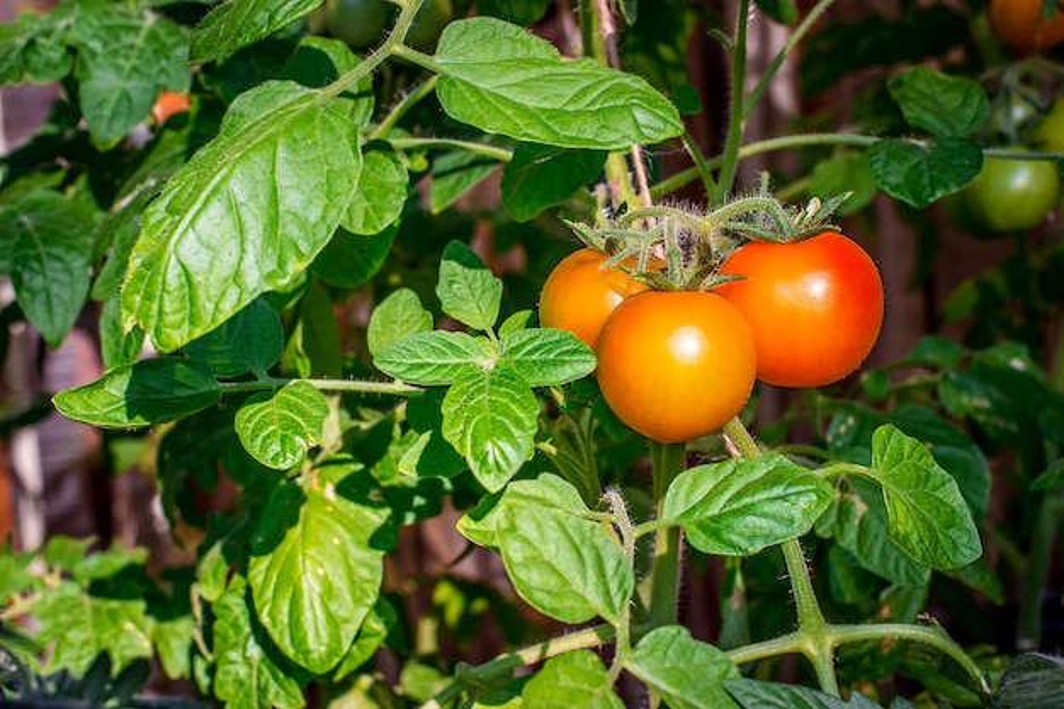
Query: Estimate the true distance between the green leaf at column 242, row 215 and the green unripe tomato at column 1012, row 192. Tell me briefly.
Result: About 457 millimeters, straight-line.
Query: In terms of distance from the camera, does the green unripe tomato at column 1012, row 192 exceed the ripening tomato at column 806, row 306?
Result: Yes.
Query: What depth would a depth sensor at the camera report for the green leaf at column 242, row 215? Answer in a sentence.
Result: It's roughly 474 millimeters from the lens.
Query: Are the camera and the tomato cluster more than 330 millimeters apart?
Result: Yes.
Query: Between pixel column 0, row 235 and the ripening tomato at column 806, row 306, what's the distance? Answer in a sentence.
Result: It's about 346 millimeters.
